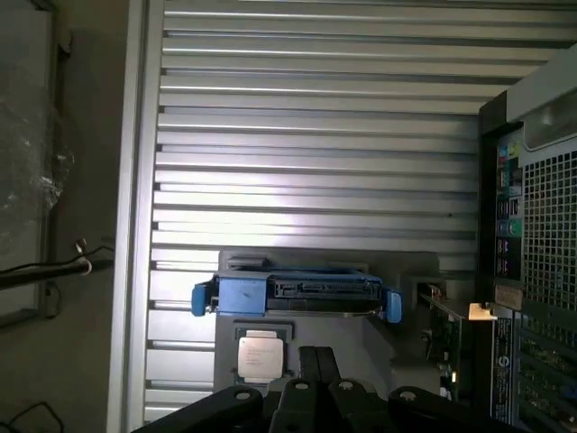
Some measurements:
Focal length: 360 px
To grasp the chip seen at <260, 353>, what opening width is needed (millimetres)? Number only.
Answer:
42
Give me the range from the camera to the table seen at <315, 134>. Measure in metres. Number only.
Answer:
0.358
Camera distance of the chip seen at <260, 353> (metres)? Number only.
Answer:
0.327
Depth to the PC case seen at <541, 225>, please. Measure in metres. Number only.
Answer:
0.273
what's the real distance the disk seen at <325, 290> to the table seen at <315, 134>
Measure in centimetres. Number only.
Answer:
20.2
